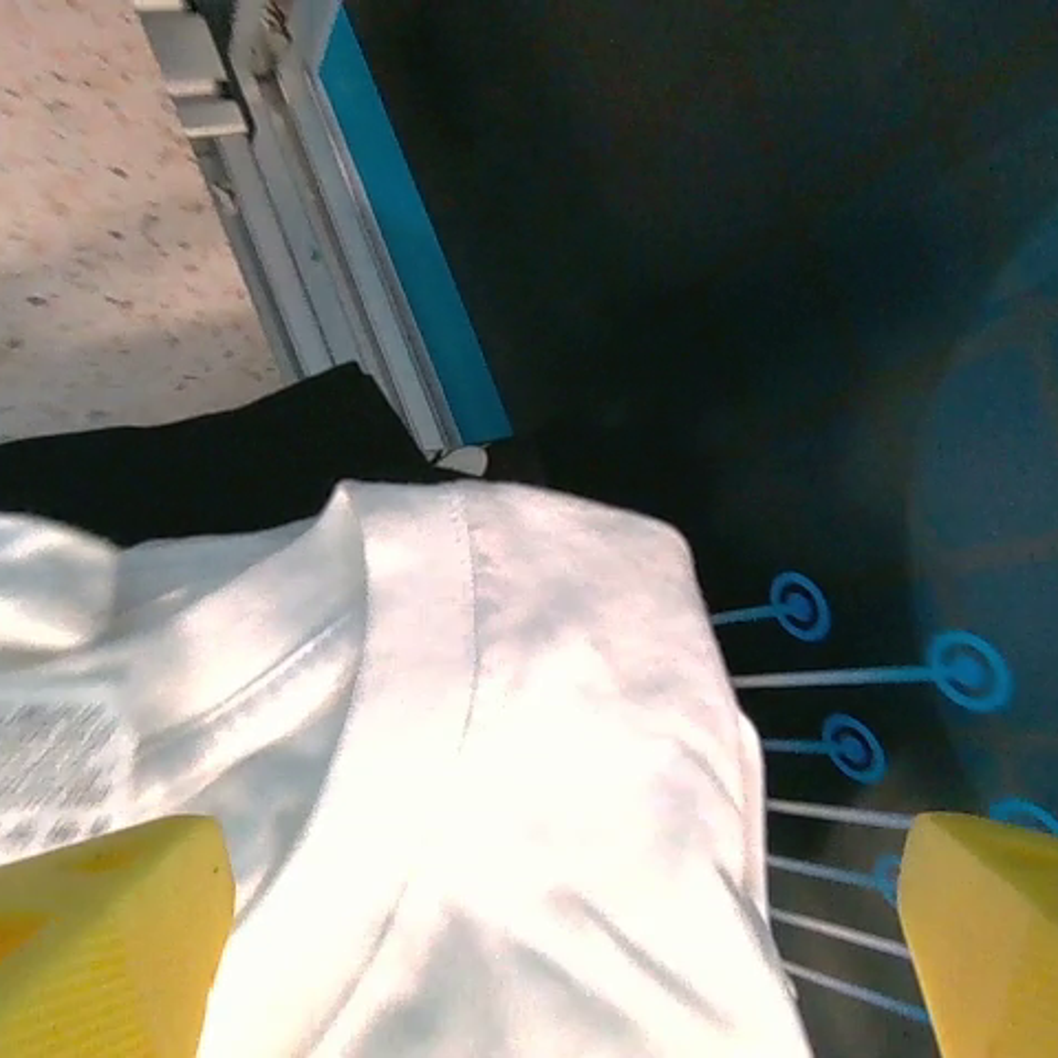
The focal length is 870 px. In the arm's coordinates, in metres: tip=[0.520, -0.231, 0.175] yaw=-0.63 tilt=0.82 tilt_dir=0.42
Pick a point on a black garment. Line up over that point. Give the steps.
Black garment: pixel (175, 452)
Where the gripper would land: (387, 813)
Error right in the image ≈ -0.036 m
Error up in the image ≈ 0.081 m
Image right, in the arm's axes = (cos(yaw), sin(yaw)) = (cos(-0.63), sin(-0.63)) = (0.808, -0.589)
Image up, in the arm's axes = (-sin(yaw), cos(yaw)) = (0.589, 0.808)
Move = error right * image right + error up * image up = -0.036 * (0.808, -0.589) + 0.081 * (0.589, 0.808) = (0.019, 0.087) m
Target = tip + move = (0.520, -0.231) + (0.019, 0.087) = (0.539, -0.144) m
Length of the move = sqrt(0.019^2 + 0.087^2) = 0.089 m
Lined up already (within 0.02 m)? 0.089 >= 0.02, so no
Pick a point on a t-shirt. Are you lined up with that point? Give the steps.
T-shirt: pixel (505, 750)
Where the gripper would land: (387, 813)
Error right in the image ≈ 0.021 m
Error up in the image ≈ 0.010 m
Image right, in the arm's axes = (cos(yaw), sin(yaw)) = (cos(-0.63), sin(-0.63)) = (0.808, -0.589)
Image up, in the arm's axes = (-sin(yaw), cos(yaw)) = (0.589, 0.808)
Move = error right * image right + error up * image up = 0.021 * (0.808, -0.589) + 0.010 * (0.589, 0.808) = (0.023, -0.004) m
Target = tip + move = (0.520, -0.231) + (0.023, -0.004) = (0.543, -0.235) m
Length of the move = sqrt(0.023^2 + (-0.004)^2) = 0.023 m
Lined up (within 0.02 m)? 0.023 >= 0.02, so no
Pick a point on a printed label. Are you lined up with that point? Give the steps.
Printed label: pixel (31, 772)
Where the gripper would land: (387, 813)
Error right in the image ≈ -0.055 m
Error up in the image ≈ 0.008 m
Image right, in the arm's axes = (cos(yaw), sin(yaw)) = (cos(-0.63), sin(-0.63)) = (0.808, -0.589)
Image up, in the arm's axes = (-sin(yaw), cos(yaw)) = (0.589, 0.808)
Move = error right * image right + error up * image up = -0.055 * (0.808, -0.589) + 0.008 * (0.589, 0.808) = (-0.040, 0.039) m
Target = tip + move = (0.520, -0.231) + (-0.040, 0.039) = (0.480, -0.192) m
Length of the move = sqrt((-0.040)^2 + 0.039^2) = 0.056 m
Lined up (within 0.02 m)? 0.056 >= 0.02, so no
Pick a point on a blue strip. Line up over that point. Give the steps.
Blue strip: pixel (415, 232)
Where the gripper would land: (387, 813)
Error right in the image ≈ 0.033 m
Error up in the image ≈ 0.176 m
Image right, in the arm's axes = (cos(yaw), sin(yaw)) = (cos(-0.63), sin(-0.63)) = (0.808, -0.589)
Image up, in the arm's axes = (-sin(yaw), cos(yaw)) = (0.589, 0.808)
Move = error right * image right + error up * image up = 0.033 * (0.808, -0.589) + 0.176 * (0.589, 0.808) = (0.130, 0.123) m
Target = tip + move = (0.520, -0.231) + (0.130, 0.123) = (0.650, -0.108) m
Length of the move = sqrt(0.130^2 + 0.123^2) = 0.179 m
Lined up already (within 0.02 m)? 0.179 >= 0.02, so no
